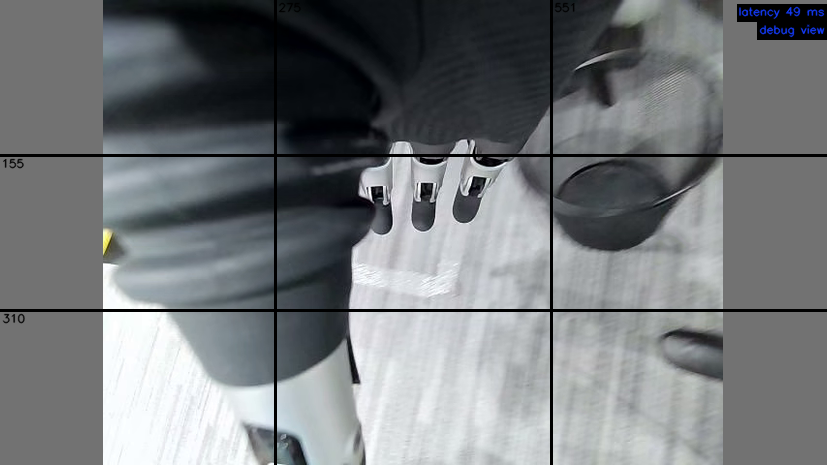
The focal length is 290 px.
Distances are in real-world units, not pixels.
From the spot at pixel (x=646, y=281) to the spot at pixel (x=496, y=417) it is 36.4 centimetres.
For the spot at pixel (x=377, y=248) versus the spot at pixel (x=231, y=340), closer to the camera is the spot at pixel (x=231, y=340).
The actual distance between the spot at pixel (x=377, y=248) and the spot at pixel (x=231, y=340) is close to 75.0 centimetres.
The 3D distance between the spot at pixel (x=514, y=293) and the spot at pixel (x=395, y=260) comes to 30.5 centimetres.
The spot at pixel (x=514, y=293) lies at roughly 60.0 centimetres from the camera.
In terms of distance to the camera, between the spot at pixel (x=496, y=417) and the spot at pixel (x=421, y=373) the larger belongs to the spot at pixel (x=421, y=373).
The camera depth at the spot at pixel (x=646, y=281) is 50.0 centimetres.
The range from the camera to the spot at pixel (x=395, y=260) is 76.6 centimetres.
